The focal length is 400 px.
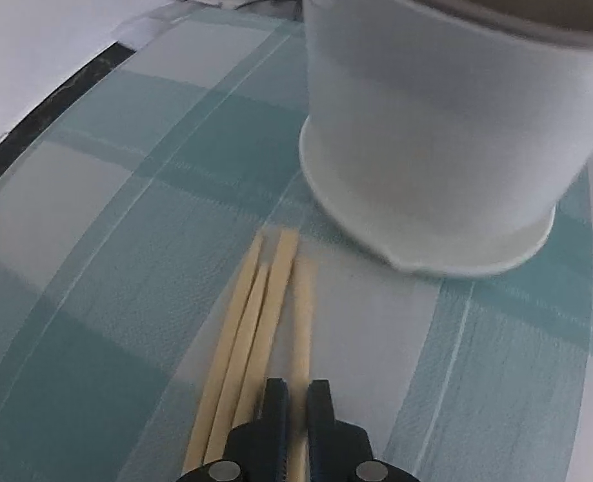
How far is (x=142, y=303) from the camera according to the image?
14.2cm

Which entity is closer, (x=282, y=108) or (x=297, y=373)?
(x=297, y=373)

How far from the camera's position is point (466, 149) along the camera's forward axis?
0.311 ft

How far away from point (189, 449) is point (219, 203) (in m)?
0.099

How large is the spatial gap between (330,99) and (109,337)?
0.373ft

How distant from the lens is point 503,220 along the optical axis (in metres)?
0.117

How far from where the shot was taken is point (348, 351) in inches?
5.20

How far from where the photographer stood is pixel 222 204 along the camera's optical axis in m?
0.167

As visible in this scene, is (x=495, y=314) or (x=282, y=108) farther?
(x=282, y=108)

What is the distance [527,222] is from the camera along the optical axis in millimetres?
123

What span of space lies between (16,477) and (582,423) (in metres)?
0.218

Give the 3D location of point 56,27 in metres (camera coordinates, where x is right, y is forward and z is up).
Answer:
(-0.582, 0.747, 0.546)

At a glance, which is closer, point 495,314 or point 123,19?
point 495,314

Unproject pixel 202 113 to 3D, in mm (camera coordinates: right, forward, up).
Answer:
(-50, 201, 68)

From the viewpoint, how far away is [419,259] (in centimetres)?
13.4

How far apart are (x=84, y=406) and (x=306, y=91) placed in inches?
7.33

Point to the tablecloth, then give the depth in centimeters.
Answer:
(94, 293), 14.4 centimeters

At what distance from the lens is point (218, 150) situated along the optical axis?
0.607 ft
